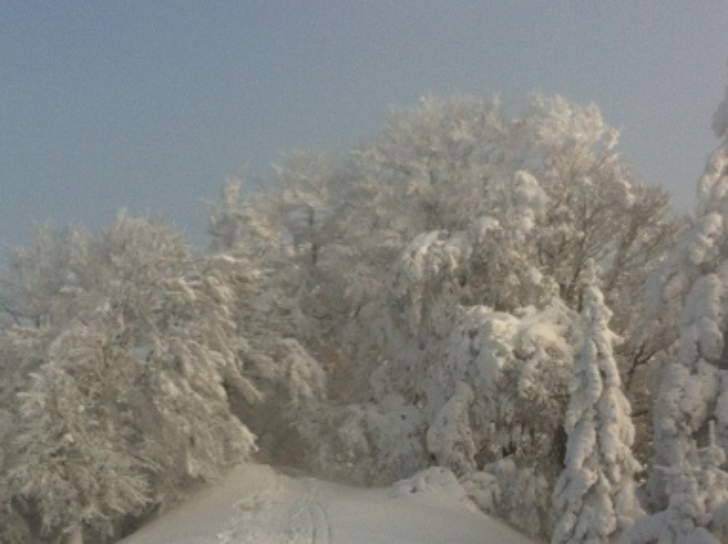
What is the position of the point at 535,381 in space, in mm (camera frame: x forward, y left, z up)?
(24477, -4486, -2871)

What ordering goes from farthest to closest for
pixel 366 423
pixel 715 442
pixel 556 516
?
pixel 366 423, pixel 556 516, pixel 715 442

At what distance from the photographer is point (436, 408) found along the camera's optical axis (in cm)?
2709

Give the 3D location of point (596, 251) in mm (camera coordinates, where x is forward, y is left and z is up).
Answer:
(29817, -7349, 647)

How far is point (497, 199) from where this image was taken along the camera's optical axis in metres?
28.3

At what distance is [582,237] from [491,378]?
7.25 m

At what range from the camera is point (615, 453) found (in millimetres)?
19073

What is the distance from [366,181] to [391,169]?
2.95 ft

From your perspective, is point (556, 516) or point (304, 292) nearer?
point (556, 516)

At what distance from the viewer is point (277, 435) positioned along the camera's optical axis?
103 ft

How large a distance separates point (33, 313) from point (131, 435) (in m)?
6.10

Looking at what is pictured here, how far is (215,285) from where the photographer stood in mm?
26645

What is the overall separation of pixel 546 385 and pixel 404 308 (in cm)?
584

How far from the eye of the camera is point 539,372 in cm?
2457

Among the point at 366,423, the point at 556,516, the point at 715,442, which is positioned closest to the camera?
the point at 715,442

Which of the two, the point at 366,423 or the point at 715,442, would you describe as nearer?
the point at 715,442

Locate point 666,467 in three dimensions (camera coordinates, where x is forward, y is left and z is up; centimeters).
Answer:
(1808, -590, -380)

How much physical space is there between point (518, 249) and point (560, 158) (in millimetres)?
3515

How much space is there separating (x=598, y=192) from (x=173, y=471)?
49.7 feet

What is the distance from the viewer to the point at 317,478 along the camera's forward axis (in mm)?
29263

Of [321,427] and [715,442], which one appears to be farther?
[321,427]

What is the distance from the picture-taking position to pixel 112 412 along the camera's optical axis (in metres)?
25.5

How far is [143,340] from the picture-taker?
2616 cm
